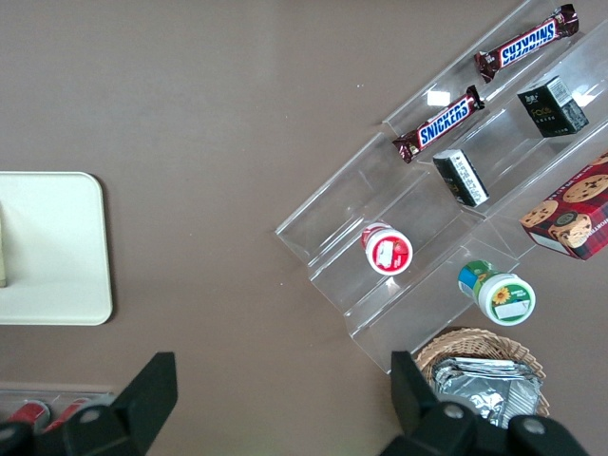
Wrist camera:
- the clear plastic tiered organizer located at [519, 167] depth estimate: 59 centimetres.
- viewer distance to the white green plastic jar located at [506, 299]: 37 centimetres.
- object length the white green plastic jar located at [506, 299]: 8 centimetres.
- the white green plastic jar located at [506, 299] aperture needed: 5 centimetres.
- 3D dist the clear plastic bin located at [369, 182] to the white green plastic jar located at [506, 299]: 29 centimetres.
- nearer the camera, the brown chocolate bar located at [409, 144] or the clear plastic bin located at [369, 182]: The brown chocolate bar.
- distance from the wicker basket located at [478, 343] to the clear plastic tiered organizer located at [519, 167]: 29 centimetres.
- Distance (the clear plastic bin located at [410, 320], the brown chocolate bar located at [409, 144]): 25 centimetres.
